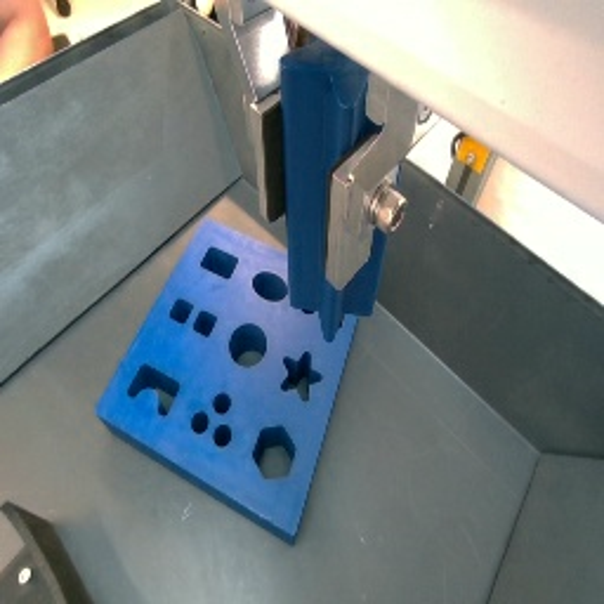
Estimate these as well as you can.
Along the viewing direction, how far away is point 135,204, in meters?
0.519 meters
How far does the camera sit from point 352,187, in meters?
0.108 meters
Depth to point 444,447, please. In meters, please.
0.428 meters
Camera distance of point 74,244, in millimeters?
478 millimeters
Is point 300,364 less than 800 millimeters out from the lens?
yes
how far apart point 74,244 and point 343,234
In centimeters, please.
47.2 centimeters
